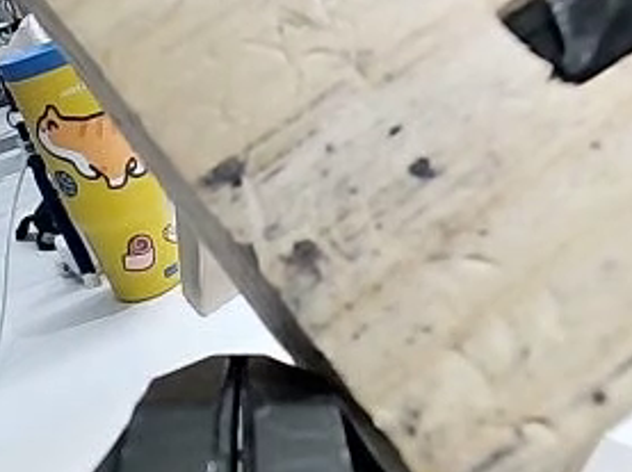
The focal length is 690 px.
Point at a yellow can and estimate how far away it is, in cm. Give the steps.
Position in the image: (92, 178)
Edge pixels: (34, 51), (163, 293)
Span in the image = √((163 − 34)² + (293 − 51)²) = 274 px
Physical span ≈ 20.5 cm
Distance from the camera = focal length × physical span ÷ span in the image = 690 × 20.5 ÷ 274 = 51.6 cm
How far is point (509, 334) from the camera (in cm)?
7.3
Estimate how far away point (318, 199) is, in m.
0.080
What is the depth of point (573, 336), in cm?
7.2
